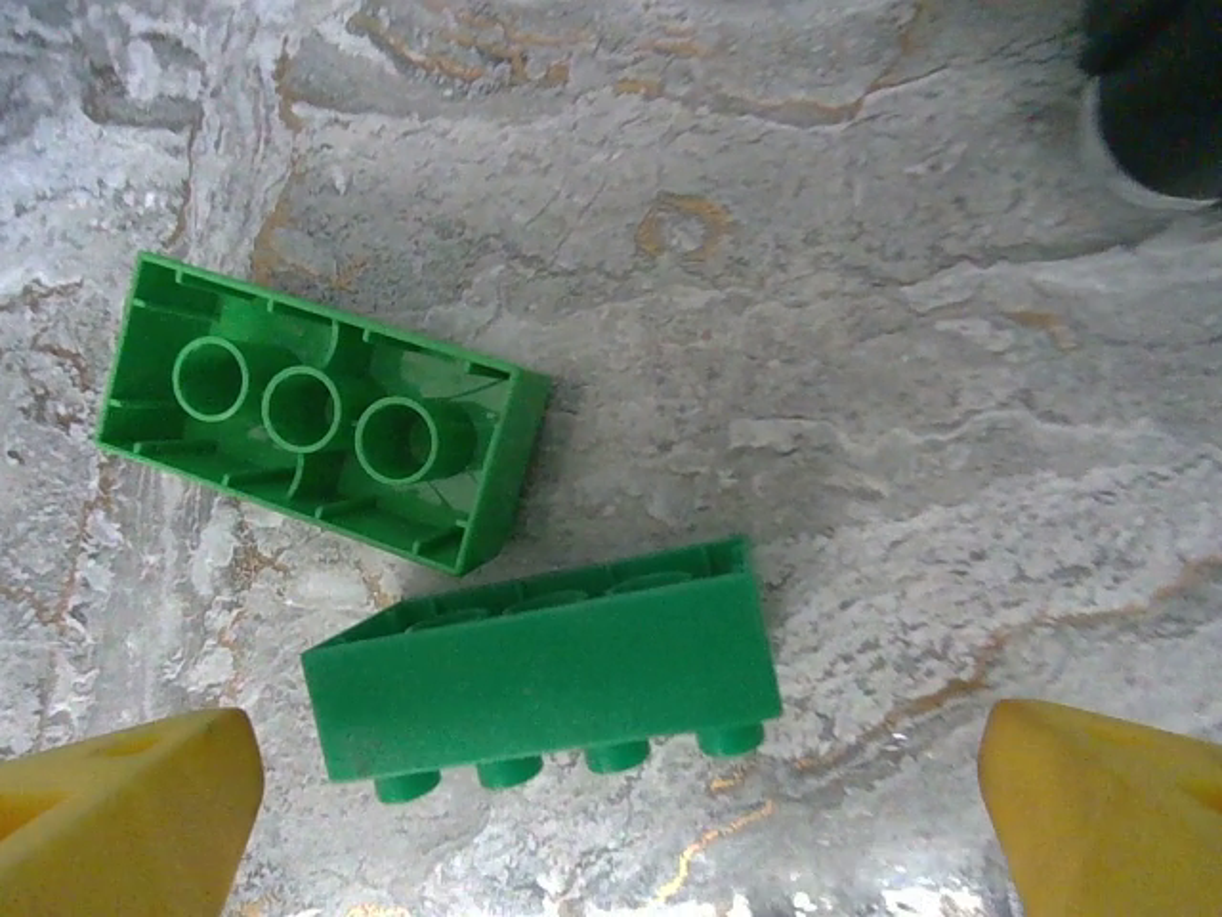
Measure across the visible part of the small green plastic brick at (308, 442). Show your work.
Physical span ≈ 3.2 cm
Edge pixels: (287, 514), (348, 315)
Span in pixels = √((348 − 287)² + (514 − 315)²) = 208 px
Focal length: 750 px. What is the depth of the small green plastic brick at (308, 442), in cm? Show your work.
Distance from the camera = focal length × physical span / span in pixels = 750 × 3.2 / 208 = 11.5 cm
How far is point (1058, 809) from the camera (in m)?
0.079
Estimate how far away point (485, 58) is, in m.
0.126
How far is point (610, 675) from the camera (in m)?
0.095
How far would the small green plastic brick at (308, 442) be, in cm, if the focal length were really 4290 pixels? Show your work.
Distance from the camera = focal length × physical span / span in pixels = 4290 × 3.2 / 208 = 66.0 cm
